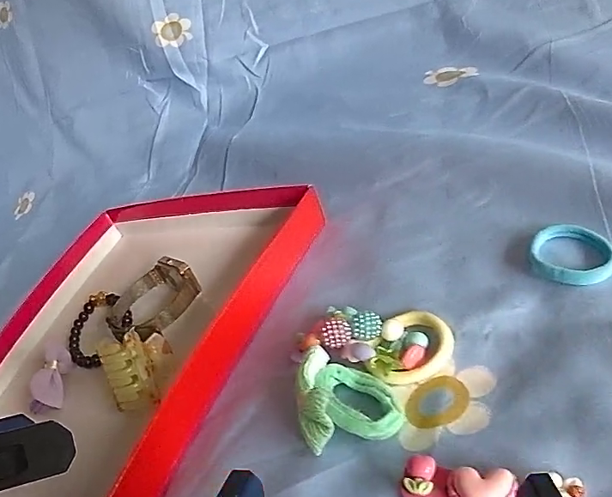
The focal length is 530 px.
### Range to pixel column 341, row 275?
27.7 centimeters

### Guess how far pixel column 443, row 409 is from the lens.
18.6 centimeters

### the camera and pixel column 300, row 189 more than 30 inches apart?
no

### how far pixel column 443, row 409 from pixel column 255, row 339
11.2 centimeters

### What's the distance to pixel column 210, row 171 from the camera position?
47.8 centimeters

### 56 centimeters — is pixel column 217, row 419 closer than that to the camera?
yes

